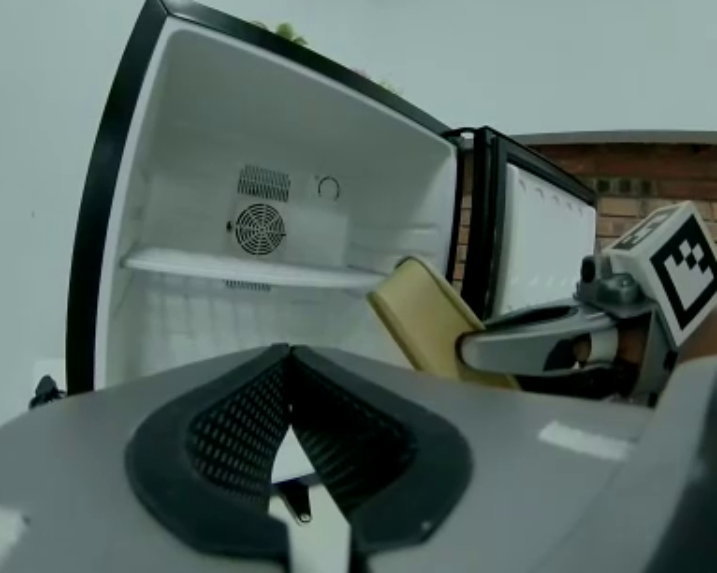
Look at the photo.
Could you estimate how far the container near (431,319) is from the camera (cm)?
Around 22.9 cm.
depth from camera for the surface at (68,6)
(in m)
Around 0.193 m.
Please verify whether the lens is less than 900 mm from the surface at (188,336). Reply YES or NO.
YES.
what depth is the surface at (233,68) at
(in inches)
Around 7.2 in.
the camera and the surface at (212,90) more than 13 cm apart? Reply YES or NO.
YES.
